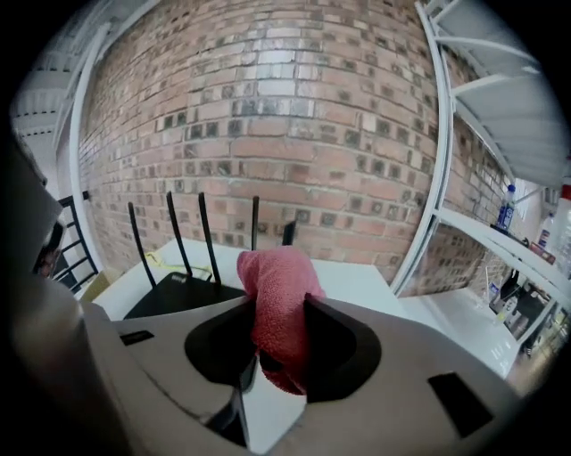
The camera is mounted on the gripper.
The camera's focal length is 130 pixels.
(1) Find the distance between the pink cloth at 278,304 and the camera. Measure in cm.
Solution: 8.2 centimetres
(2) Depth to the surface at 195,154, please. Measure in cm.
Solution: 37.4 centimetres
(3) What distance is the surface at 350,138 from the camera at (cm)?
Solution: 32.1 centimetres
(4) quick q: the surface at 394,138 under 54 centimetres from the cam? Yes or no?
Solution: yes
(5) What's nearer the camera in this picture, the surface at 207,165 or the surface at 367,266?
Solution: the surface at 207,165
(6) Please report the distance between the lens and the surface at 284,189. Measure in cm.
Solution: 39.5 centimetres
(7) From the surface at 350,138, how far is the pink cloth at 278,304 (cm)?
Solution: 43.0 centimetres
